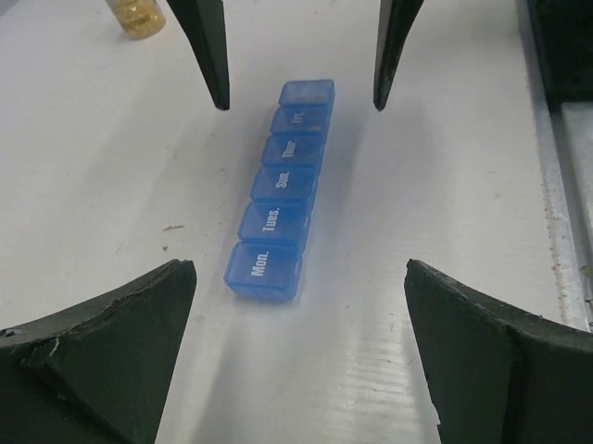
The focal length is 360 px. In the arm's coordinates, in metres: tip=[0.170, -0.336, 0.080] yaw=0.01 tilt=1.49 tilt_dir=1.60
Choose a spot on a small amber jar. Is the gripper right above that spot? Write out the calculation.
Small amber jar: at (141, 18)
Spot straight below the gripper: (321, 321)
Gap right in the picture: about -0.187 m
Gap up in the picture: about 0.347 m
Picture right, in the arm's axes = (cos(yaw), sin(yaw)) = (cos(0.01), sin(0.01)) = (1.000, 0.010)
Picture up, in the arm's axes = (-sin(yaw), cos(yaw)) = (-0.010, 1.000)
Move = gap right * picture right + gap up * picture up = -0.187 * (1.000, 0.010) + 0.347 * (-0.010, 1.000) = (-0.190, 0.345) m
Target = tip + move = (0.170, -0.336) + (-0.190, 0.345) = (-0.020, 0.009) m
Length of the move = sqrt((-0.190)^2 + 0.345^2) = 0.394 m
Lined up (within 0.02 m)? 0.394 >= 0.02, so no
